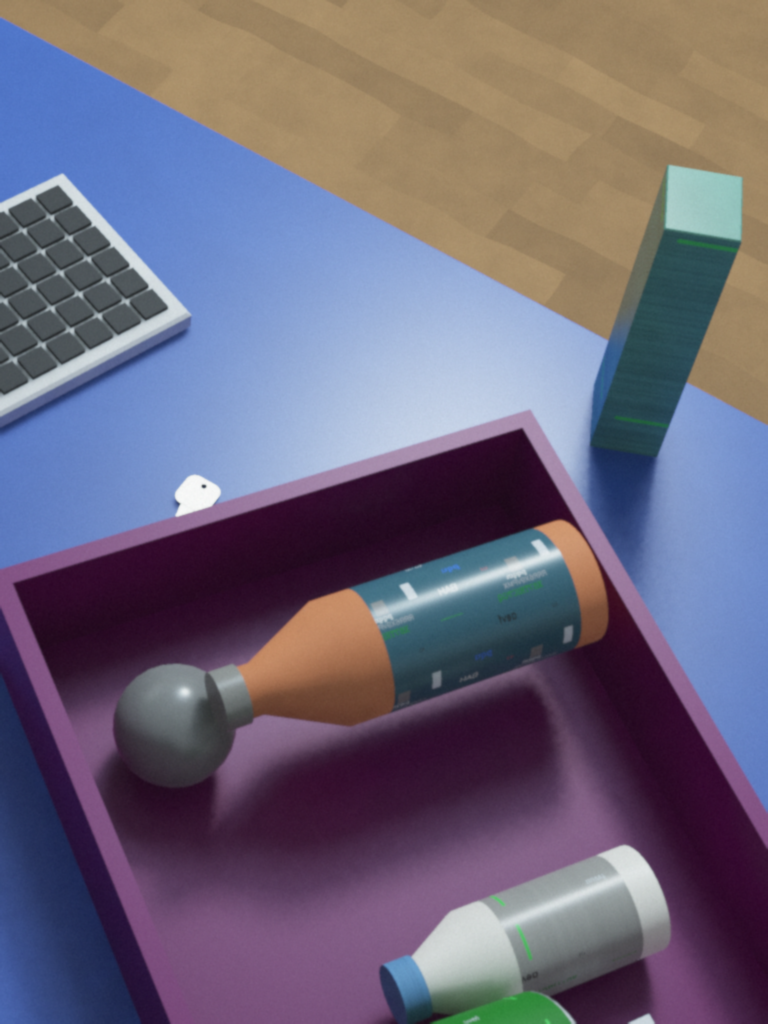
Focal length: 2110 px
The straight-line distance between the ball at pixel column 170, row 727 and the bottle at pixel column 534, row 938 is 199 mm.
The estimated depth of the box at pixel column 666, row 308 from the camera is 1105 mm.
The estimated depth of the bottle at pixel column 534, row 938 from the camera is 976 mm.
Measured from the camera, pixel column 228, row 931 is 1015 mm away.
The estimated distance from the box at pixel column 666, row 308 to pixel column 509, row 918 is 332 mm.
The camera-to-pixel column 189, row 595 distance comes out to 1110 mm.
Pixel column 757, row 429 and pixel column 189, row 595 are 354 mm apart.
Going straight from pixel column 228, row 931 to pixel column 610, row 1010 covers 188 mm.
